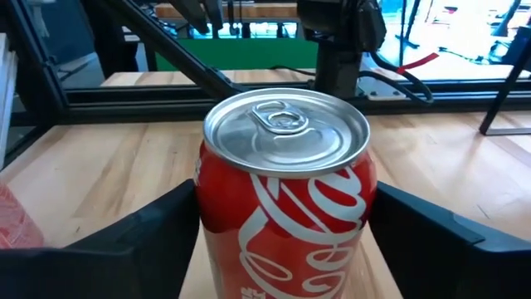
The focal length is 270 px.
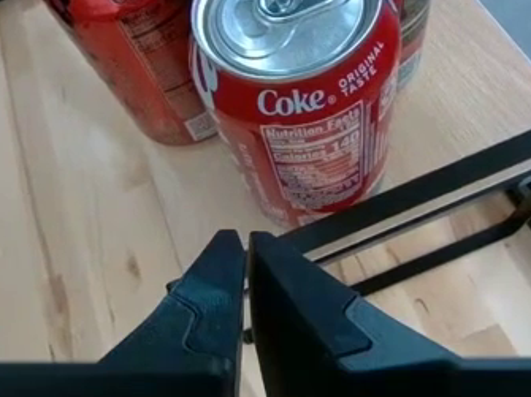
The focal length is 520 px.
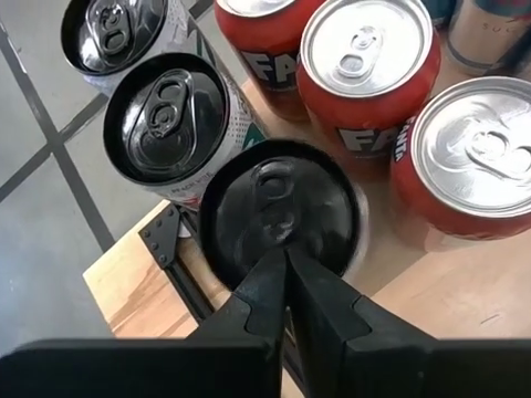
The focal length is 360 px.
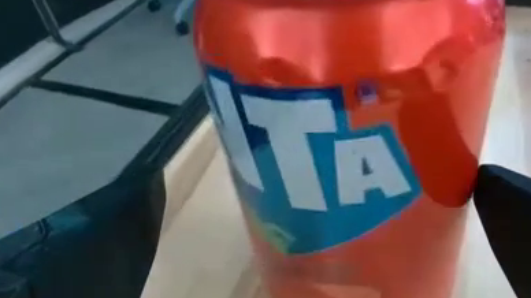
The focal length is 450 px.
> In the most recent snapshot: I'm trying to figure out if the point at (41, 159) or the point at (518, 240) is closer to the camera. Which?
point at (518, 240)
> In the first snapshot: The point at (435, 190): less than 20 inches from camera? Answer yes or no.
Yes.
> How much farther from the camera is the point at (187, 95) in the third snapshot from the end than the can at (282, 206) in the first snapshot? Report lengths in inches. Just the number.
5.9
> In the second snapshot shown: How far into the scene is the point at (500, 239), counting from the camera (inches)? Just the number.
14.7
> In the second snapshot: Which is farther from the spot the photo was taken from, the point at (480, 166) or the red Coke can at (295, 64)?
point at (480, 166)
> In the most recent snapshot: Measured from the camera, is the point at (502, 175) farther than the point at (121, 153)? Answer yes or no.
No.
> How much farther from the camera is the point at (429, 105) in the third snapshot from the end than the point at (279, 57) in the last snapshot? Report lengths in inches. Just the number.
7.1
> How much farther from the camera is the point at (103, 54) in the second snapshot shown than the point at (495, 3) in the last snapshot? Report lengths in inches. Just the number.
4.3
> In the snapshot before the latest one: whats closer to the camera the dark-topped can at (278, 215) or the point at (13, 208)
dark-topped can at (278, 215)
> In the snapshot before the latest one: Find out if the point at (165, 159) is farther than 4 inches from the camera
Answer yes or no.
Yes.
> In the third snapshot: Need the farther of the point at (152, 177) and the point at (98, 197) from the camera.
point at (98, 197)
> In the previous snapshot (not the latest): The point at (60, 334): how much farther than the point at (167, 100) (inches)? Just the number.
52.1
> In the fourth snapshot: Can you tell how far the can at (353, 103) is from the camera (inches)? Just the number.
3.1
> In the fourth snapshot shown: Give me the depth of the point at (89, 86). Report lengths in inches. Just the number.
74.8
